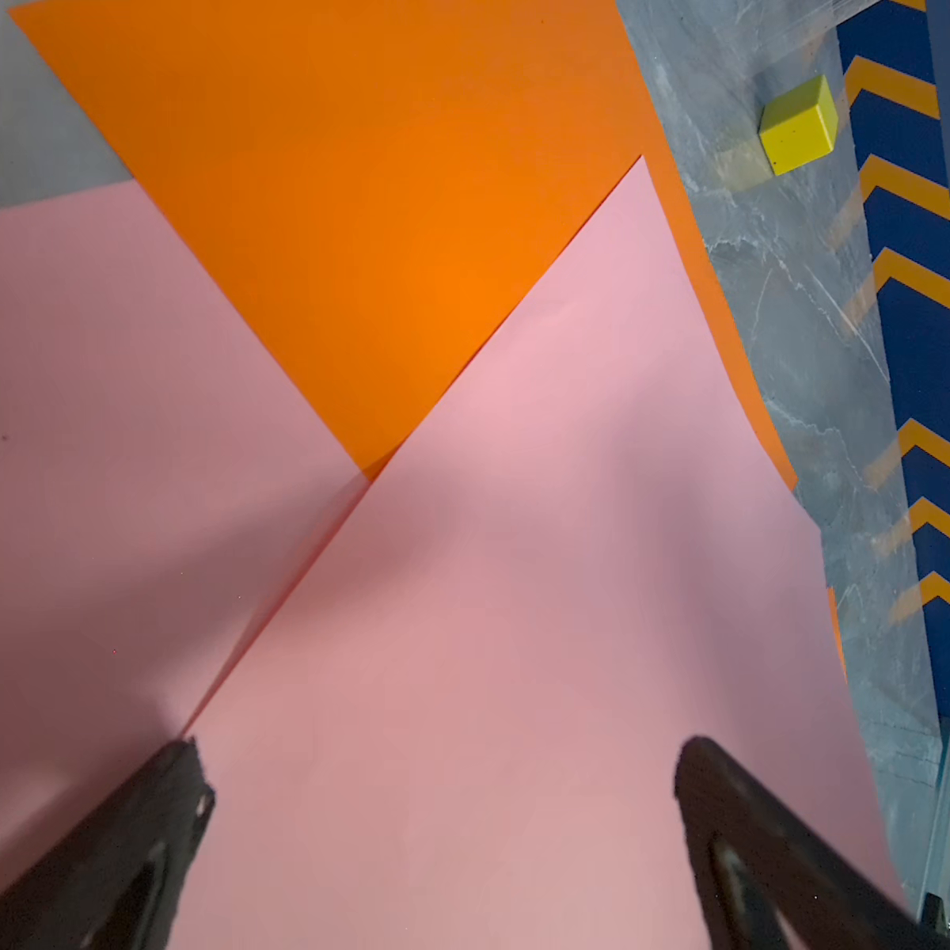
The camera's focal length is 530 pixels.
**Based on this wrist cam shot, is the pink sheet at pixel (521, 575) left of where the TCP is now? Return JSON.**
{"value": false}

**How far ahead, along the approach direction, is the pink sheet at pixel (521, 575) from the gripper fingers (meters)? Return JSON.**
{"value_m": 0.066}

